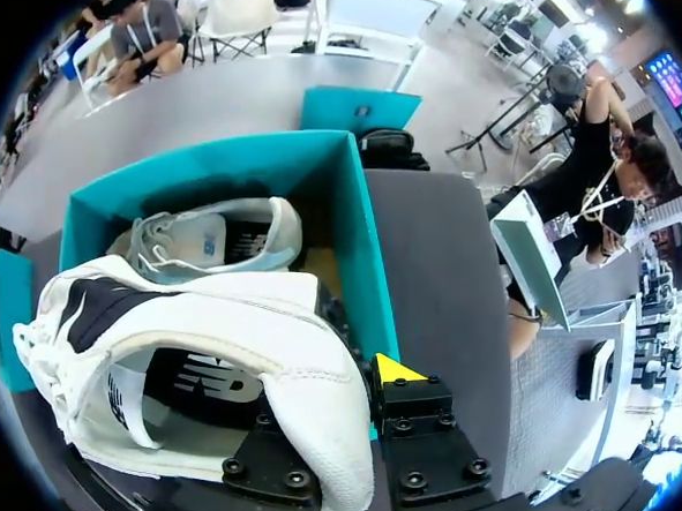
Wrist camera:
I want to know how far point (496, 85) is from the camera. In centimeters, please. Answer in JSON. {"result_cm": 199.1}
Estimate the real-world distance between point (481, 277) and point (546, 162). In centimeters, please. Answer in JSON. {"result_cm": 84.6}
Camera distance of point (313, 190) in centimeters? Answer in JSON. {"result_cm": 33.2}
Find out if point (481, 277) is farther than 17 centimeters from the camera
Answer in JSON. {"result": true}
Find the depth of point (214, 239). In centimeters, please. Answer in JSON. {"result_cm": 23.3}
Which of these is closer to the viewer: point (443, 98) or point (546, 162)? Answer in JSON. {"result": "point (546, 162)"}
Compute the norm of the vector from point (272, 344) to point (214, 239). In centimeters, please. Answer in JSON. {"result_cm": 20.2}
